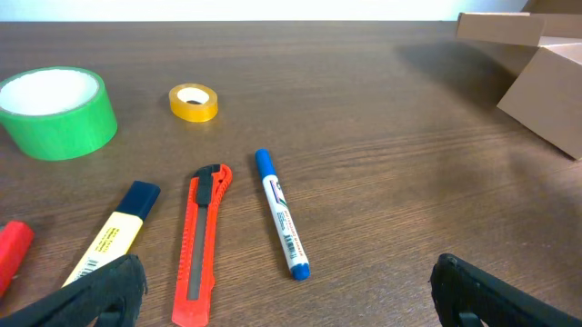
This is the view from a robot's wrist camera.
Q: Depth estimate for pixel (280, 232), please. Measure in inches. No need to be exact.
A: 10
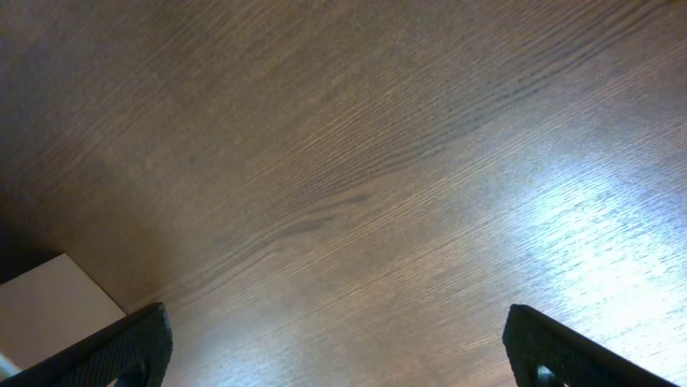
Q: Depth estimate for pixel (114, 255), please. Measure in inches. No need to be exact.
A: 14
